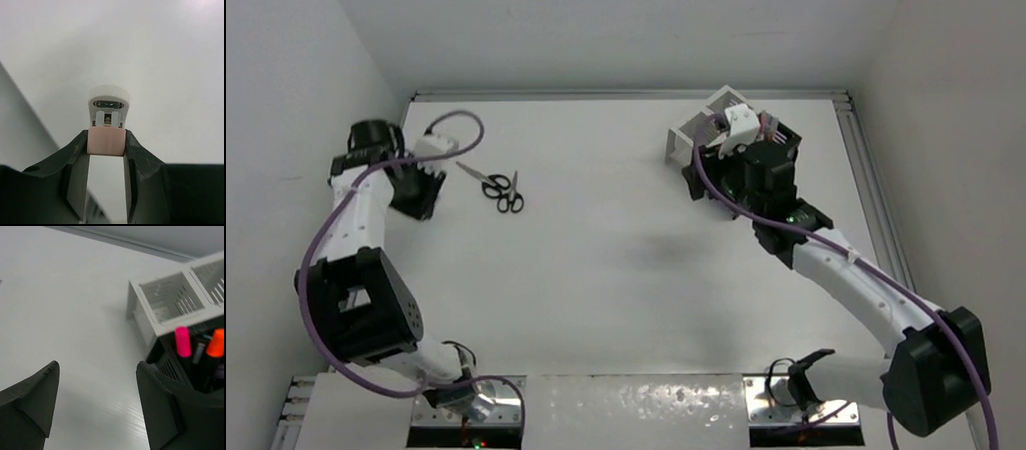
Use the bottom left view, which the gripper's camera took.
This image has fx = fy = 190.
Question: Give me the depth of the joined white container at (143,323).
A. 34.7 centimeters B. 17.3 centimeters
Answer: A

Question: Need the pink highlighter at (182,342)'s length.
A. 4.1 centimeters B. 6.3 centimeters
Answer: B

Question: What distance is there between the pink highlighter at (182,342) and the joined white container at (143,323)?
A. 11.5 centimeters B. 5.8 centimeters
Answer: A

